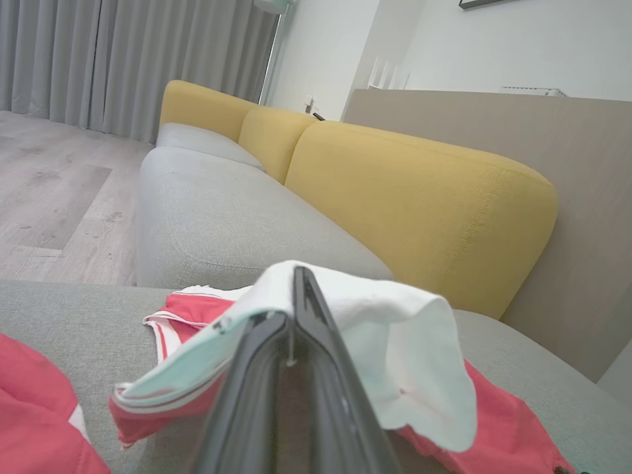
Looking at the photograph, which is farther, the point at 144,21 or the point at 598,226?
the point at 144,21

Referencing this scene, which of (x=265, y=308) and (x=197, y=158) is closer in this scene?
(x=265, y=308)

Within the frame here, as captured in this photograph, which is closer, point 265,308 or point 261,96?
point 265,308

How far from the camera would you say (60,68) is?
8.637 ft

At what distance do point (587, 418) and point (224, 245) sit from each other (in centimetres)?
58.0

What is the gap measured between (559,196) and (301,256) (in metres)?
0.71

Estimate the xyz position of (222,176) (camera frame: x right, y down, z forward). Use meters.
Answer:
(-0.300, -0.194, 1.020)

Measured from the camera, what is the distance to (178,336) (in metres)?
0.28

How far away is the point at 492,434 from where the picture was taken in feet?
0.94

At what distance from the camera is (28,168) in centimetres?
151.3

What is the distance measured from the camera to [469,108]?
1166mm

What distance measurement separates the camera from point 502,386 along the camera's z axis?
1.284 feet

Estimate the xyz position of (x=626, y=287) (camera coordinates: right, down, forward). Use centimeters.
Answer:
(67.6, 11.0, 72.3)

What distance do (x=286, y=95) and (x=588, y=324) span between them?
2.59m

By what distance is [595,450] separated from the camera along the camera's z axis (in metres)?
0.34

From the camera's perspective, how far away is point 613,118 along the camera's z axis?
2.612 ft

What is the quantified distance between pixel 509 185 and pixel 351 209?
1.576ft

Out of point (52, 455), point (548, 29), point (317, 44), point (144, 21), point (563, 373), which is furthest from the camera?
point (144, 21)

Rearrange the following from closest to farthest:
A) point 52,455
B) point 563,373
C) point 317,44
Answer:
1. point 52,455
2. point 563,373
3. point 317,44

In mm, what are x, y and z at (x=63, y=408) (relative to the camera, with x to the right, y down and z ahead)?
(-150, 102, 170)

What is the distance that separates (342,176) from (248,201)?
46.3 cm

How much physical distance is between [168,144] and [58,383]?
1.65 m

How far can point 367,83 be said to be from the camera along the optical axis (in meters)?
1.89
